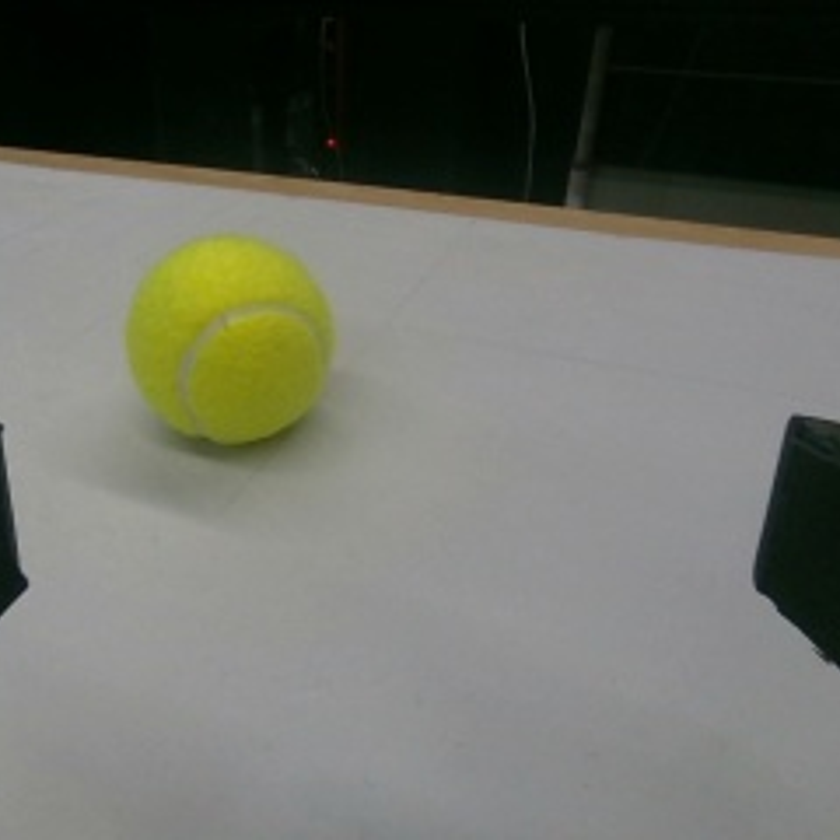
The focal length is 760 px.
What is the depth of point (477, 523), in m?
0.223
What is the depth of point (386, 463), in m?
0.249
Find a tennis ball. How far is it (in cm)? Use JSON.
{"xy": [232, 313], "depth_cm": 21.9}
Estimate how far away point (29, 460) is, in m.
0.253
